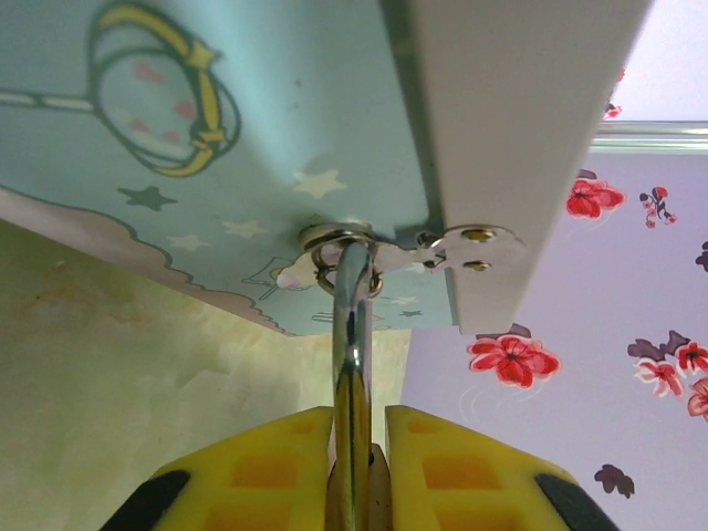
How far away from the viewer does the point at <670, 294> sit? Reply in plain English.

The camera is separated from the point at <670, 294> by 58.7 centimetres.

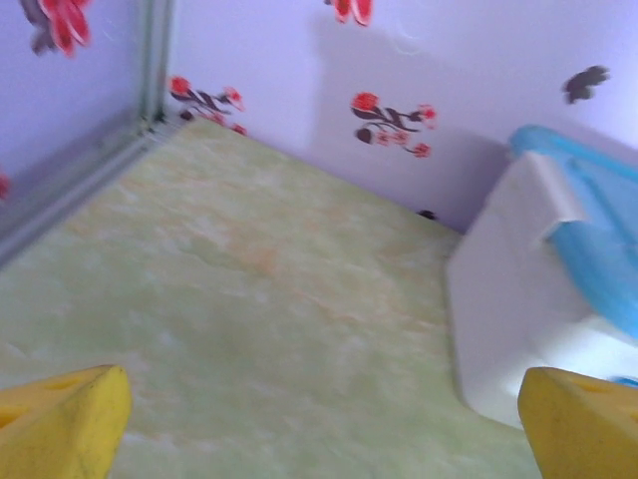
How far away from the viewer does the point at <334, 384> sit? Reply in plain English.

The camera is separated from the point at <334, 384> by 31.5 centimetres.

